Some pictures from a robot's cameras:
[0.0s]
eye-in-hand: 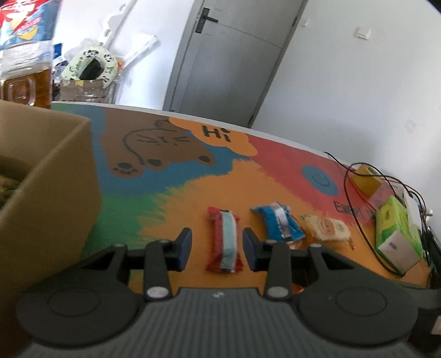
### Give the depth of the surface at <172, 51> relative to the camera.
137.3 centimeters

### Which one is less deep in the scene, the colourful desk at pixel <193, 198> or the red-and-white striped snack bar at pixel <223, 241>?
the red-and-white striped snack bar

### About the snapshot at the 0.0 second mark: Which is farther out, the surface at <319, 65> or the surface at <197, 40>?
the surface at <197, 40>

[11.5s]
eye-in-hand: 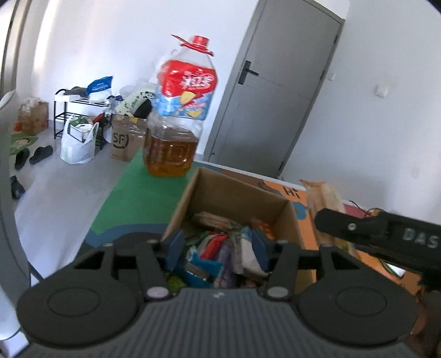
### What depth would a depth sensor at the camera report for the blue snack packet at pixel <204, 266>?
20.2 centimeters

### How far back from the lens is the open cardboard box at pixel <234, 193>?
31.2 centimeters

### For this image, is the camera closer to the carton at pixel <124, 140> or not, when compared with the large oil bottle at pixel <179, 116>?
nope

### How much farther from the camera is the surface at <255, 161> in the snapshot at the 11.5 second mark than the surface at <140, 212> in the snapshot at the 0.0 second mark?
196.5 centimeters

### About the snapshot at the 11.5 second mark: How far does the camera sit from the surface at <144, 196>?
35.8 centimeters

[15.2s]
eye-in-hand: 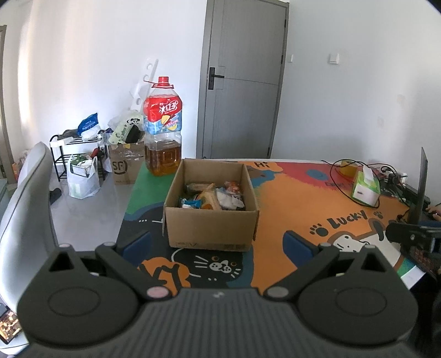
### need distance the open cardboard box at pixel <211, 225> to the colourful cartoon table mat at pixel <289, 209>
27.3 centimeters

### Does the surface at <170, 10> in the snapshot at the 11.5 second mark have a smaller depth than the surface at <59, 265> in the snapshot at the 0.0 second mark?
nope

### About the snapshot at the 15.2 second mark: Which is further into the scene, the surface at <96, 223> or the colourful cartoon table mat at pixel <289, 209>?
the surface at <96, 223>

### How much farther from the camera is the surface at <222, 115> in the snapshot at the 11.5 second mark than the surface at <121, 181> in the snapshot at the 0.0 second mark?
164.1 centimeters

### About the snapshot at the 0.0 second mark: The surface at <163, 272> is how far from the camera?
7.2 centimeters

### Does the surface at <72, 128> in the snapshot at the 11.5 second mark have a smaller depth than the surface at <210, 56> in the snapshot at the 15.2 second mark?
yep

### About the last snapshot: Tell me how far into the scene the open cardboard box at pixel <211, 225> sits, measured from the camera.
33.2 centimeters

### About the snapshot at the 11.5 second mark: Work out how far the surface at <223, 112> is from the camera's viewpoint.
183.4 centimeters

